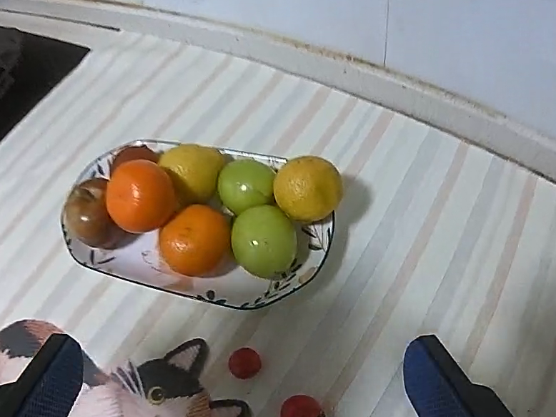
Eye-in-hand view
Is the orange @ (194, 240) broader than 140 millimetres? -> No.
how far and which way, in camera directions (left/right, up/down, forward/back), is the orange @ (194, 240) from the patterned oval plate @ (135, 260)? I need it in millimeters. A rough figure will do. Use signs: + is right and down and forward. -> 64, -22, -51
